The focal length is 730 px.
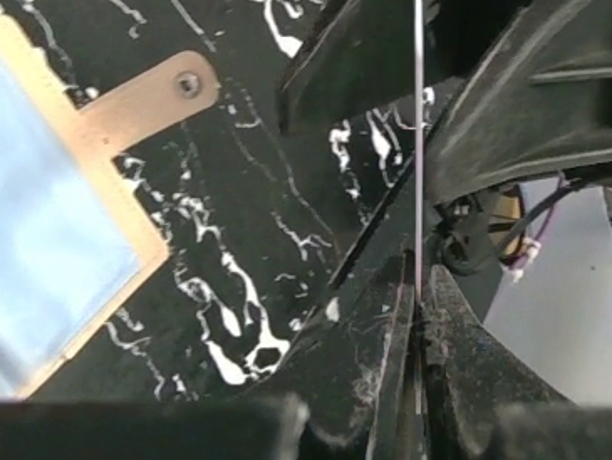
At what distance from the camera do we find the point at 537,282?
603 millimetres

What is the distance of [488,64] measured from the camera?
150mm

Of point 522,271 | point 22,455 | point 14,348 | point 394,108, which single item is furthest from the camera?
point 522,271

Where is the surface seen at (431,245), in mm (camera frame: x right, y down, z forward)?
(84, 11, 476)

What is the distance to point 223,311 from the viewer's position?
1.065 feet

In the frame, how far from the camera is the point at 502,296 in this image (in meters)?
0.542

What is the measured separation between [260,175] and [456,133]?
0.212 metres

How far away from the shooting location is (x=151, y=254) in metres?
0.291

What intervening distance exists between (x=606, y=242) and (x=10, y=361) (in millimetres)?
683

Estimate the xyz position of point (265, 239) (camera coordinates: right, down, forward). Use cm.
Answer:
(-1.7, 0.4, 35.0)

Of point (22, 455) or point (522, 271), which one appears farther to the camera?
point (522, 271)

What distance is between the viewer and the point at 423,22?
0.194 meters

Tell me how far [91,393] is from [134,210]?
0.067 metres

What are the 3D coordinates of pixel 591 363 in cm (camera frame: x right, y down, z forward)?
(27.7, 13.1, 67.9)

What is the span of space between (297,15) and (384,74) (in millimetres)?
208

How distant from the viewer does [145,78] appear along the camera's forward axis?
0.284 meters

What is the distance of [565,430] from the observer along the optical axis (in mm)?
32

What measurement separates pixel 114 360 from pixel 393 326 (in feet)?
0.648

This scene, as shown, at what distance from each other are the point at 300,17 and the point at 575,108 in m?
0.246

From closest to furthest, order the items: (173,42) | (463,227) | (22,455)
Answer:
(22,455), (173,42), (463,227)

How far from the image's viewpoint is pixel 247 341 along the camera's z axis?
0.333 m

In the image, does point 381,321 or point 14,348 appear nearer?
point 381,321

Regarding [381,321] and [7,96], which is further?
[7,96]
